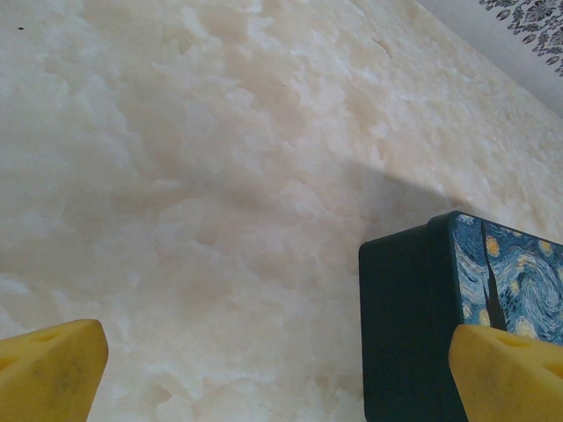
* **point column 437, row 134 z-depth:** 35.4 cm
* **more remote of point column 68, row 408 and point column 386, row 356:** point column 386, row 356
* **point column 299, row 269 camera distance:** 22.3 cm
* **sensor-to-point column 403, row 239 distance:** 21.8 cm
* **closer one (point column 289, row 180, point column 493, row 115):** point column 289, row 180
